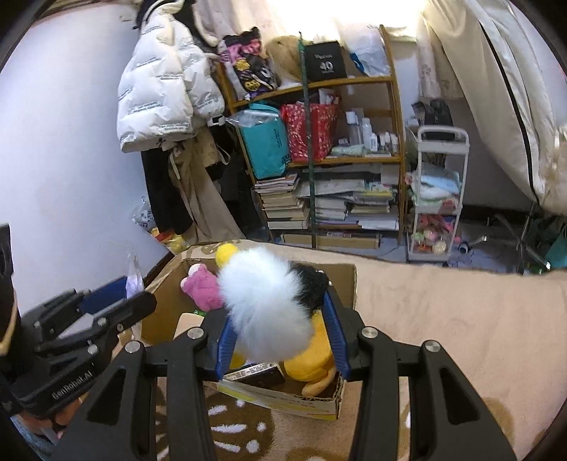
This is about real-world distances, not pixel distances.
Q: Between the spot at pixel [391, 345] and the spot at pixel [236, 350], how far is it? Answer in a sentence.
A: The distance separating the spot at pixel [236, 350] and the spot at pixel [391, 345] is roughly 0.07 m.
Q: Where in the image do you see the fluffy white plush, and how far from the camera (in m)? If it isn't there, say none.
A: [266, 309], 0.09 m
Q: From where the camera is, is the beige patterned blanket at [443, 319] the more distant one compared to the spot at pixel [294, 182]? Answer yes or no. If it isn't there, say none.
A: no
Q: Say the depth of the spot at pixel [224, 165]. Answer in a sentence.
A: Relative to the camera, the spot at pixel [224, 165] sits at a depth of 1.04 m.
